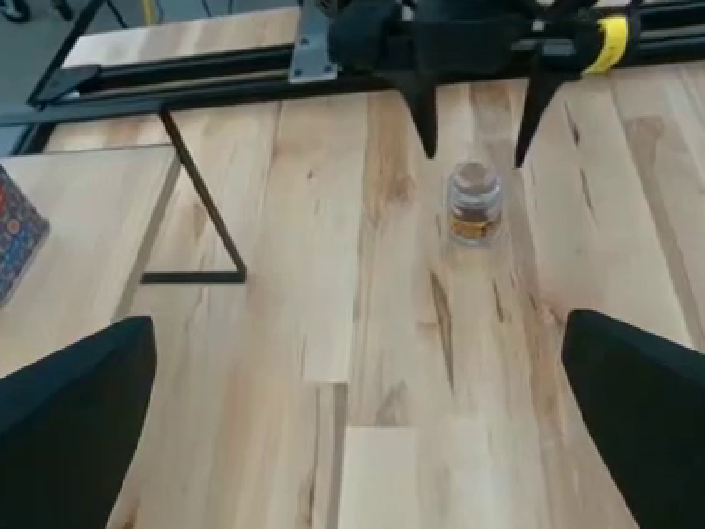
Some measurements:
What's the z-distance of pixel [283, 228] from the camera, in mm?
520 millimetres or so.
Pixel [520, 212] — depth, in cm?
I'd say 49.4 centimetres.
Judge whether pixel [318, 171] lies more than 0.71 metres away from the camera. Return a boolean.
false
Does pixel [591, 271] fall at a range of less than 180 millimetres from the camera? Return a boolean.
false
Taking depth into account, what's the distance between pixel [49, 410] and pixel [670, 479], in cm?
Looks like 8.0 centimetres.
